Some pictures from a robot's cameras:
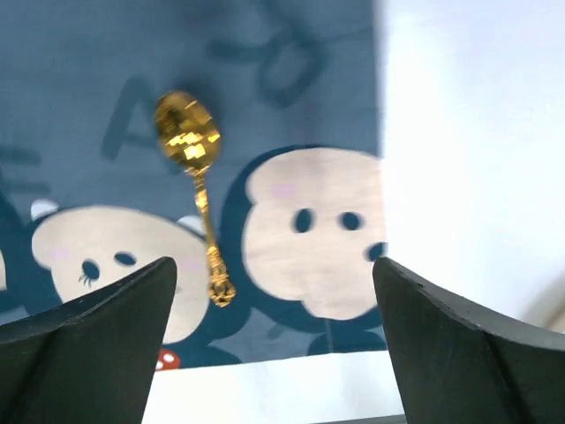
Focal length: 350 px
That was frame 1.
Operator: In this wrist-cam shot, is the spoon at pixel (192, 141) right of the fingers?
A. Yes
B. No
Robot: B
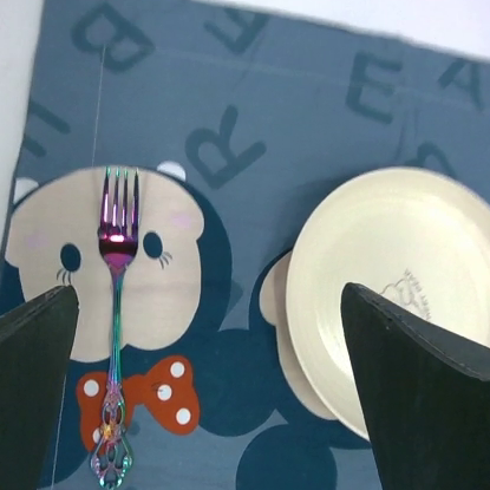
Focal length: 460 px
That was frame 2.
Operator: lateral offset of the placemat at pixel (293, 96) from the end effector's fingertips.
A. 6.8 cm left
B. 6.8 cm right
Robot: B
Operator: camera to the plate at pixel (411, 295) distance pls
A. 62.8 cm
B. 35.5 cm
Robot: B
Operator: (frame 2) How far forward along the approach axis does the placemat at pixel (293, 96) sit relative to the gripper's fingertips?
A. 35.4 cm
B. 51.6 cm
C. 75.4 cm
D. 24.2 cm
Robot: D
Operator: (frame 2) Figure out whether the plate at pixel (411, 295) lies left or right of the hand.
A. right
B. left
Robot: A
